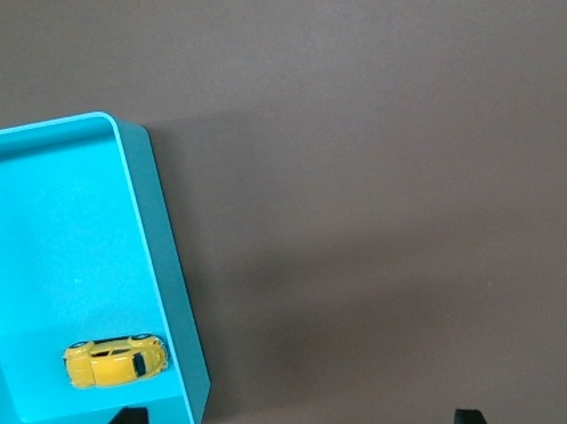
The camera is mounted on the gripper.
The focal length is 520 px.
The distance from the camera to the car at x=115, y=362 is 0.549 metres.
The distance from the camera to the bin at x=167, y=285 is 0.499 metres.
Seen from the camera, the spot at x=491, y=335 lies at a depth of 0.551 metres.
